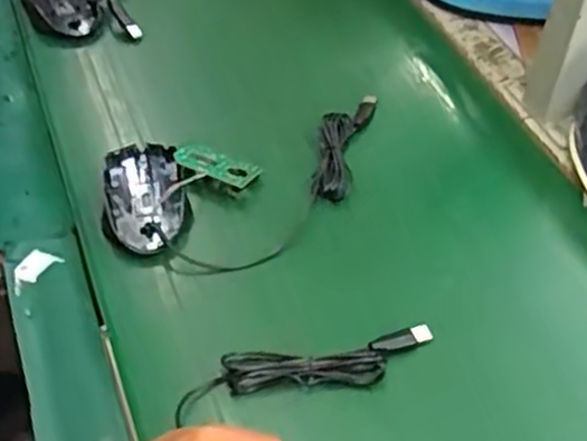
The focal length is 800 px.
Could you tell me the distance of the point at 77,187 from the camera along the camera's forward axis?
64.7 centimetres

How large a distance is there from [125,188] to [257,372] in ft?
0.678

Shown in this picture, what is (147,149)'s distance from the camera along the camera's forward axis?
0.679 metres

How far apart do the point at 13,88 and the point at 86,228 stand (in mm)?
189

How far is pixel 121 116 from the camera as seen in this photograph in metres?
0.721

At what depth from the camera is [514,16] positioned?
32.98 inches

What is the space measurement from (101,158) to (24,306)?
15.1 centimetres

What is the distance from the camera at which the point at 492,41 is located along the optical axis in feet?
2.667

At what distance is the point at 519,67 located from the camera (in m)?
0.785

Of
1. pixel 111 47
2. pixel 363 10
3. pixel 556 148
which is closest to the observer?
pixel 556 148

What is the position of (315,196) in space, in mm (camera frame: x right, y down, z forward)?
(19, -20, 659)

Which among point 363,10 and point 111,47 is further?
point 363,10

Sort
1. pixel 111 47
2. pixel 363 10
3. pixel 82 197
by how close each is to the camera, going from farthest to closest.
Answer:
1. pixel 363 10
2. pixel 111 47
3. pixel 82 197

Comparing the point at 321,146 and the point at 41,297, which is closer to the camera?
the point at 41,297

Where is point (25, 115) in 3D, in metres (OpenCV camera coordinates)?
(-0.230, -0.090, 0.709)

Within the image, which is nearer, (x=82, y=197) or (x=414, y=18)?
(x=82, y=197)

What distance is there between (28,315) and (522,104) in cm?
46.8

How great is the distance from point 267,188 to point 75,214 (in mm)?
153

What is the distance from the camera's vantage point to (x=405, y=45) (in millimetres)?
840

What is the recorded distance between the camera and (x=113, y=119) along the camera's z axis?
71.4 centimetres

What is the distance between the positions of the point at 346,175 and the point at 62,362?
26.2 cm

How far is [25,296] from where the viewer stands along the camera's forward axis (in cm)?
57.2

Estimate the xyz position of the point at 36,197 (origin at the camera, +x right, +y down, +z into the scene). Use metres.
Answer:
(-0.199, -0.018, 0.641)
